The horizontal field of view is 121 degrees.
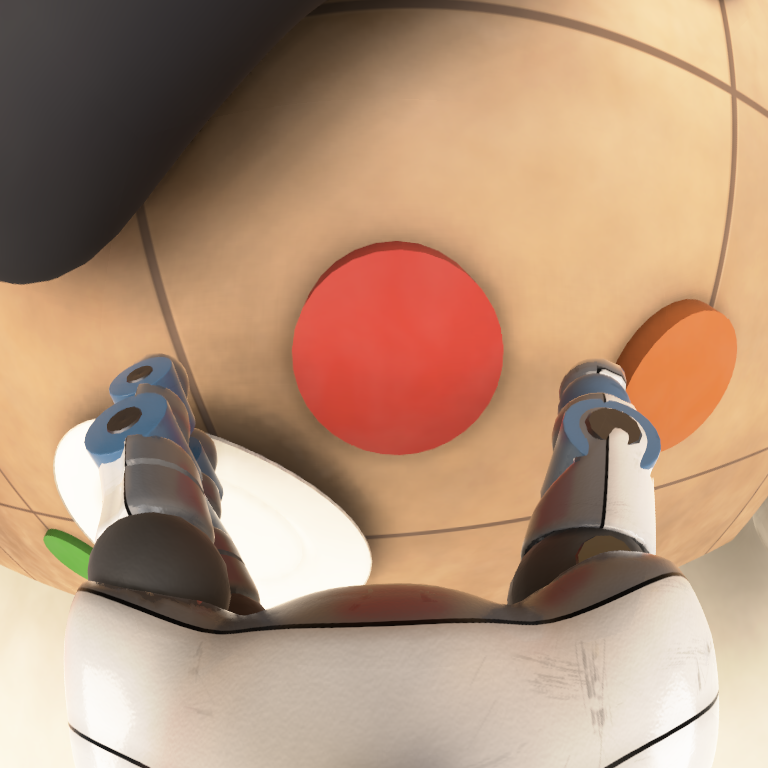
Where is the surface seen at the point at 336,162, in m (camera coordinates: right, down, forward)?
(-0.016, -0.072, 0.103)

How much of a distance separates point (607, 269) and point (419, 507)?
0.512 ft

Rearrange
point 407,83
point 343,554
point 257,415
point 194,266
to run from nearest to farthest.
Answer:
point 407,83
point 194,266
point 257,415
point 343,554

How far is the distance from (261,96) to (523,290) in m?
0.118

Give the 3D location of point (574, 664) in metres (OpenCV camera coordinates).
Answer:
(0.020, 0.030, 0.027)

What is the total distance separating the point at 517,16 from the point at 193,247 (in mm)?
144

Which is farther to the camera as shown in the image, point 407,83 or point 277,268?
point 277,268

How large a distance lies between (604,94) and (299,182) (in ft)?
0.386

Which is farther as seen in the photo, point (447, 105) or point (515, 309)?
point (515, 309)

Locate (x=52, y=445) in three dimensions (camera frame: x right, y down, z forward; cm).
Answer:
(-22.0, 4.1, 16.8)

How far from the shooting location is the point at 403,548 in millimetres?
223

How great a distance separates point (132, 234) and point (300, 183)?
7.0cm

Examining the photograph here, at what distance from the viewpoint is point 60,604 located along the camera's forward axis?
486 millimetres

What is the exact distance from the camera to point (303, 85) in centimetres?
8.7

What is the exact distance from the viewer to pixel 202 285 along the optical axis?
4.86 inches

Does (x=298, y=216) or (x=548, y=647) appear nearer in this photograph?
(x=548, y=647)

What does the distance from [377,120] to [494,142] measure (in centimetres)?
4.0

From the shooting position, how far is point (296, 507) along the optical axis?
0.559 ft

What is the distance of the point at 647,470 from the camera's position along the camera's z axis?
0.208 feet

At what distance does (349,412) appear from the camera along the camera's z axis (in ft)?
0.459

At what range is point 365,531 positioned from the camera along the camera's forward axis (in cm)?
21.0

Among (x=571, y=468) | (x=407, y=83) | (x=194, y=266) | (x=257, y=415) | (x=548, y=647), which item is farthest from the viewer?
(x=257, y=415)

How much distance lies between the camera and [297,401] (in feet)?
0.507
